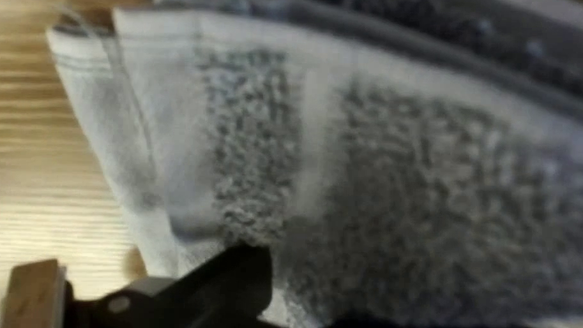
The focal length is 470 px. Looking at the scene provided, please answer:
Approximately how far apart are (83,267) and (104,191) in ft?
0.148

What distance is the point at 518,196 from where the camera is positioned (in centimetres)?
9.6

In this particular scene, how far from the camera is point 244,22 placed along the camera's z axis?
8.4 cm

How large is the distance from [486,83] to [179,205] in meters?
0.076

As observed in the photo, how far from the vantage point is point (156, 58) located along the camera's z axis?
92 mm

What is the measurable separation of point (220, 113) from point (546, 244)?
0.075 m

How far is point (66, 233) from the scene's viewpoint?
0.454 feet

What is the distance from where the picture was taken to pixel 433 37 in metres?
0.085

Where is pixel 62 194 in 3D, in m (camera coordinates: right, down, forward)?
(-0.061, 0.008, 0.124)

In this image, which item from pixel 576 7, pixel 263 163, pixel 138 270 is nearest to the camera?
pixel 576 7

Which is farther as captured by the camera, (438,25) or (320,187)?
(320,187)

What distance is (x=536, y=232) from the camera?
10.0cm

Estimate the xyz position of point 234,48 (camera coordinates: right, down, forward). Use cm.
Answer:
(-1.1, -2.2, 8.8)

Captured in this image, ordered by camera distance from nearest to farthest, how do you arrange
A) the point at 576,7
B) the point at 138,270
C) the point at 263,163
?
the point at 576,7
the point at 263,163
the point at 138,270

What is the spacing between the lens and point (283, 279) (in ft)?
0.426

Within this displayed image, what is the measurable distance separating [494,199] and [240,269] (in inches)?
2.30

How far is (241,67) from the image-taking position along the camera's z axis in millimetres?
90

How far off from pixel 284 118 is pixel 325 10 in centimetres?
2.4

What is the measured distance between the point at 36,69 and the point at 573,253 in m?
0.118

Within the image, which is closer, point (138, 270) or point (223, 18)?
point (223, 18)

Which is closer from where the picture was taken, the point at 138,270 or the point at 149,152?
the point at 149,152

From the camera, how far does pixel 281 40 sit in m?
0.085

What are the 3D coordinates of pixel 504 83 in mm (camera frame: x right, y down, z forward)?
(39, -15, 86)
